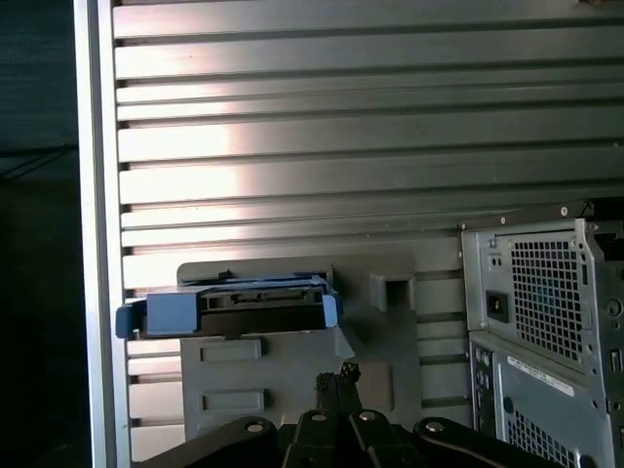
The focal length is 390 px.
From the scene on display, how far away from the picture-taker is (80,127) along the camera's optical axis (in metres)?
0.36

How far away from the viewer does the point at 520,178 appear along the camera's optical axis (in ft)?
1.20

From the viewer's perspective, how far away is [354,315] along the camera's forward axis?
35.5cm

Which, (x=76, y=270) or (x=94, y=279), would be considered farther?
(x=76, y=270)

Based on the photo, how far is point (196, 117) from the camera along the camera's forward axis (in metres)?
0.36

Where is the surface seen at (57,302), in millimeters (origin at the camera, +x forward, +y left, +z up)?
(1137, 759, -192)

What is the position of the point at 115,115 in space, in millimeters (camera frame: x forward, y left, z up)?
(361, 185, 116)

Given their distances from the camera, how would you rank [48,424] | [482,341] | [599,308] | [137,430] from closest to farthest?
[599,308]
[482,341]
[137,430]
[48,424]

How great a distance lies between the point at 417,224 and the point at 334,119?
12.7 cm

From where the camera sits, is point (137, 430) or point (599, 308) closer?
point (599, 308)

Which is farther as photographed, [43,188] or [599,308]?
[43,188]

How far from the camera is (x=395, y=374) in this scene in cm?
35.4

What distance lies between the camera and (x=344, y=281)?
356 mm

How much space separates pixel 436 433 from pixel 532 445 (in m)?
0.21

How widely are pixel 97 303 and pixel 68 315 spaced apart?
0.96 metres

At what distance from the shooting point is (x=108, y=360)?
1.168 feet

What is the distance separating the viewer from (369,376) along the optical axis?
353mm

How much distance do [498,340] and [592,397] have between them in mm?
113

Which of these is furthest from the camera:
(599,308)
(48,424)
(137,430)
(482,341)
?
(48,424)

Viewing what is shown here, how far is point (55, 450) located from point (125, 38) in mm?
1251

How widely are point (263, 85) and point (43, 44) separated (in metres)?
1.20

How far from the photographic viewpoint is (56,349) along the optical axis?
113.1 cm

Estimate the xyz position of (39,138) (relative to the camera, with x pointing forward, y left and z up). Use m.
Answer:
(1.158, 0.827, 0.302)
